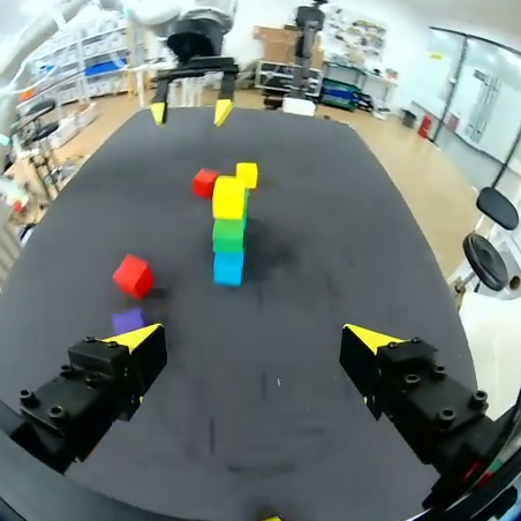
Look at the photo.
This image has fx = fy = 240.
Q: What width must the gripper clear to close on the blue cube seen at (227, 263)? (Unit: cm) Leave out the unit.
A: 3.1
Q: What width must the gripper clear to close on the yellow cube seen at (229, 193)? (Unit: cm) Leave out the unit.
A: 3.1
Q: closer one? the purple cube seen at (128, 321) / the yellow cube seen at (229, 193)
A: purple cube
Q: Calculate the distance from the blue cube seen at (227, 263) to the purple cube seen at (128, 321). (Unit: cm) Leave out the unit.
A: 11.8
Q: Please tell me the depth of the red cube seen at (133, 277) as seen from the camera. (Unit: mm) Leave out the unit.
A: 222
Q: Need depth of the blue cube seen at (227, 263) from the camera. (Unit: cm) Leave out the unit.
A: 25.5
